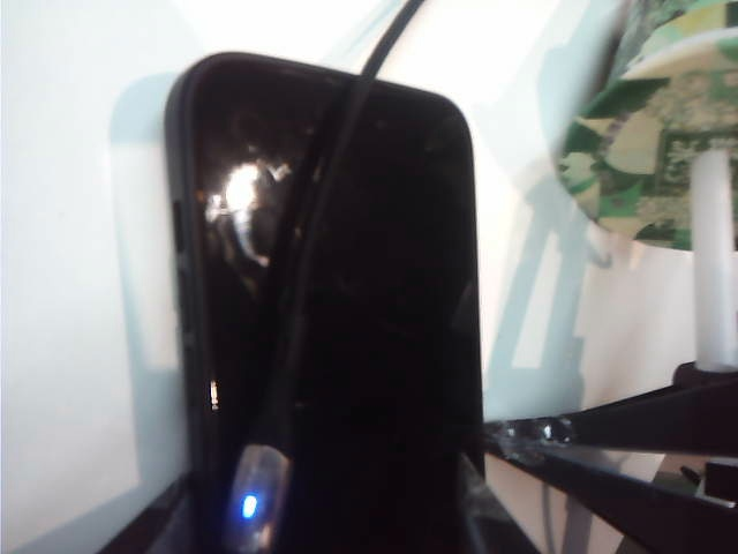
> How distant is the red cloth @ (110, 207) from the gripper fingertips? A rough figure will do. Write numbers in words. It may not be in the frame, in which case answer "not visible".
not visible
> How far should the end effector advance along its axis to be level with the phone @ (381, 290)? A rough figure will do. Write numbers in words. It may not be in the frame, in which case answer "not visible".
Four centimetres
